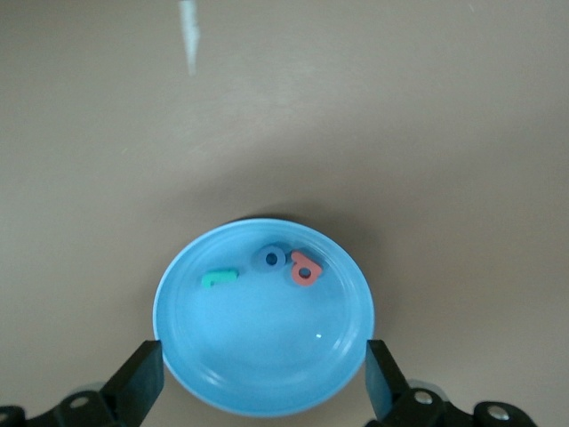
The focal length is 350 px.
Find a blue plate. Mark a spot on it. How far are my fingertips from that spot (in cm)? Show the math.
Where the fingertips would meet: pixel (265, 347), depth ~ 16.4 cm
Blue plate: pixel (261, 344), depth ~ 33.0 cm
Ahead = object depth - fingertip depth = 33.0 - 16.4 = 16.6 cm
Right of the fingertips ~ -1.4 cm
Down from the fingertips ~ 6.0 cm
Total distance = sqrt(ahead**2 + right**2 + down**2) = sqrt(16.6**2 + (-1.4)**2 + 6.0**2) = 17.7 cm
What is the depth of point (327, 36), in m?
0.278
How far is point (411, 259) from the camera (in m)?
0.325
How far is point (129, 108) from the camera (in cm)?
28.5
